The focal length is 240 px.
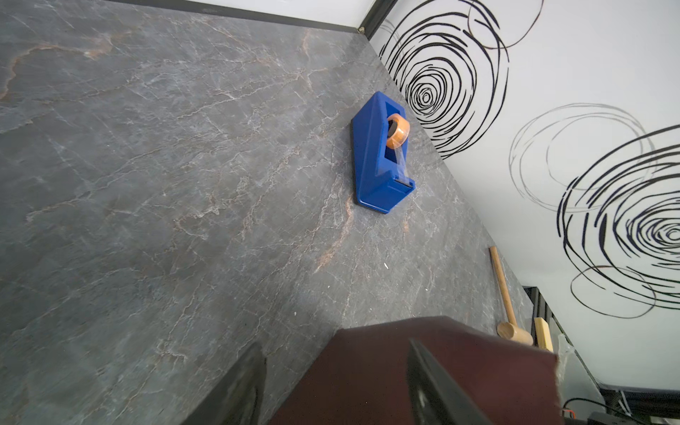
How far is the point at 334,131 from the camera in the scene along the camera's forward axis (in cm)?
36.5

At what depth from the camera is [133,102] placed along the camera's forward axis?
0.216 meters

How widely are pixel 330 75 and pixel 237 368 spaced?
43.6 centimetres

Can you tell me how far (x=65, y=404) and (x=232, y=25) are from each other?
39.1cm

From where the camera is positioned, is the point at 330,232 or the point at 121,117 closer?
the point at 121,117

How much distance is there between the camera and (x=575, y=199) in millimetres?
481

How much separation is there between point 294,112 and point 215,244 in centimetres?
20.4

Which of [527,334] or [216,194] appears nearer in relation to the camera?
[216,194]

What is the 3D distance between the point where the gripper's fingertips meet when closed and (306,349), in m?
0.150

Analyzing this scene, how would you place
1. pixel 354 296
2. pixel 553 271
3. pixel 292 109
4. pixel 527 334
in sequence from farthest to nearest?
pixel 553 271 → pixel 527 334 → pixel 292 109 → pixel 354 296

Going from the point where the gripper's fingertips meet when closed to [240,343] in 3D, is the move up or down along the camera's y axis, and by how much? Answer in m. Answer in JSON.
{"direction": "down", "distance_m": 0.049}

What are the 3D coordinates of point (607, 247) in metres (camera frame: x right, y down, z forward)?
(0.544, 0.060, 0.477)

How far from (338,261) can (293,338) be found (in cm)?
9.3

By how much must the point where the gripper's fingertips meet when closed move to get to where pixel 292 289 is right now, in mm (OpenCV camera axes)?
(-46, 19, 143)

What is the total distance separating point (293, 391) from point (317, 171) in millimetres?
224

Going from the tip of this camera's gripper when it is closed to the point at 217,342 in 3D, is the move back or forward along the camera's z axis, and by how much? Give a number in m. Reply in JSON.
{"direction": "forward", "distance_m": 0.093}

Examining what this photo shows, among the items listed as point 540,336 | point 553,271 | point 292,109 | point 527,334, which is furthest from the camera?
point 553,271

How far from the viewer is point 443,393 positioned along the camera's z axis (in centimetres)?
6.6

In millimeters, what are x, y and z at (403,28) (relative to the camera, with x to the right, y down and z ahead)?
(156, -413, 561)

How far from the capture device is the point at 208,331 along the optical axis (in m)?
0.188

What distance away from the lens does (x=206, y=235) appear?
0.693 feet

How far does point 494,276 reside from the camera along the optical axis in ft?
1.614

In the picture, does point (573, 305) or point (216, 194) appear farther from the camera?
point (573, 305)

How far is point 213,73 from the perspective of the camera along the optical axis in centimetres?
27.6

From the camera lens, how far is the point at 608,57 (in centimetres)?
39.1

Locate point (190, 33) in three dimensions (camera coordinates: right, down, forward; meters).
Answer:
(-0.173, -0.200, 0.279)

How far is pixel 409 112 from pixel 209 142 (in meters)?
0.443
